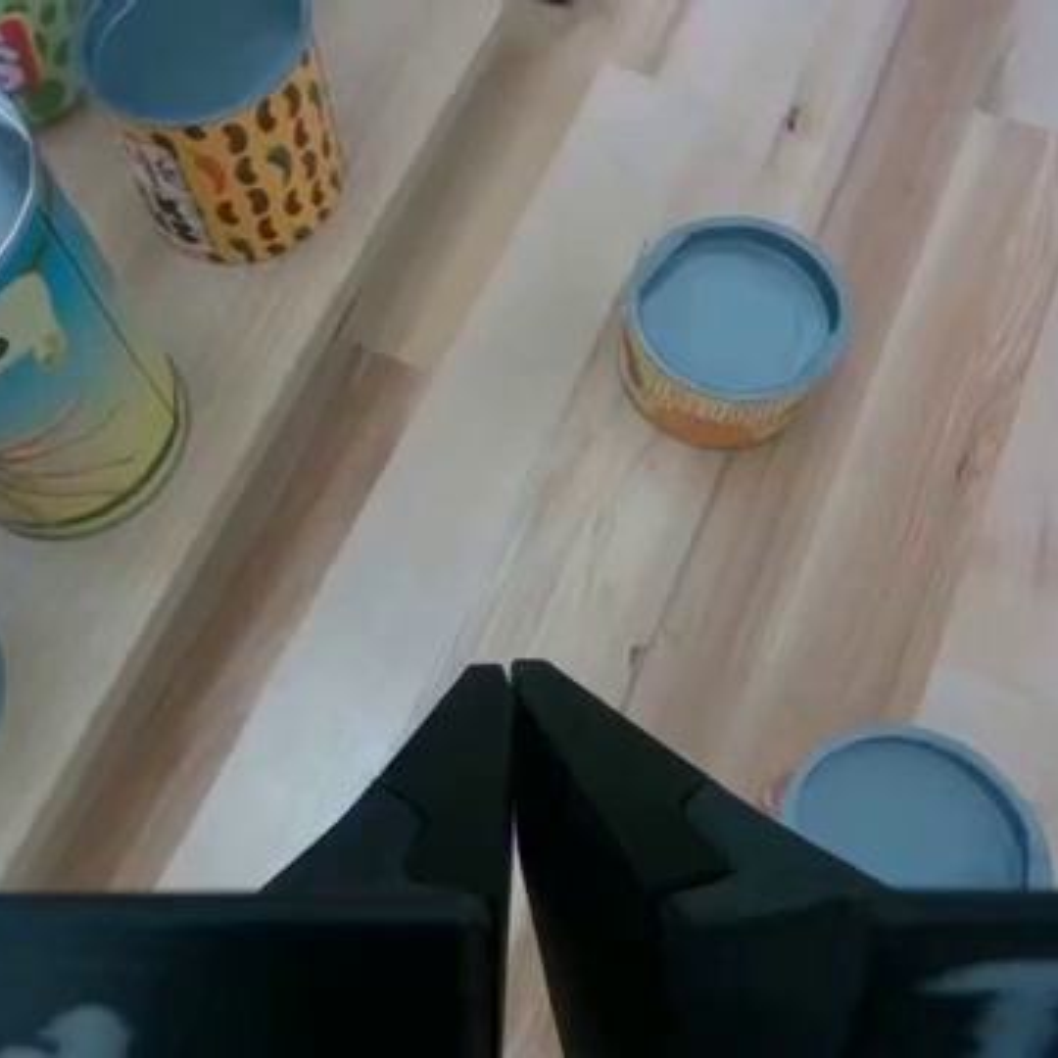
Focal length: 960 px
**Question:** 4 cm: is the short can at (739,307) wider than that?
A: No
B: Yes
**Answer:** B

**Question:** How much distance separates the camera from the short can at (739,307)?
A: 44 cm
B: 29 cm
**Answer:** B

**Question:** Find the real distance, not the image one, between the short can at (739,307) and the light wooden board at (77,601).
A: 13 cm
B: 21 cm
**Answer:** B

